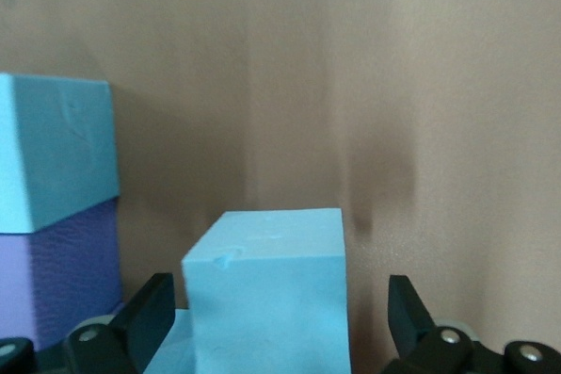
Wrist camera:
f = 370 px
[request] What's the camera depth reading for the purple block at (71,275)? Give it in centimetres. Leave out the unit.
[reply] 15.8
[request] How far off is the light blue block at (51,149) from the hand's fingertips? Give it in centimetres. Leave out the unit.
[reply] 11.3
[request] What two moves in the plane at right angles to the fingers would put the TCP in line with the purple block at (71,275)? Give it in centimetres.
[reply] 9.2 left; 1.1 up
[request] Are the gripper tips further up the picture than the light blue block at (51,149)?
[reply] no
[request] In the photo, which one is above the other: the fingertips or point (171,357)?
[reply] the fingertips
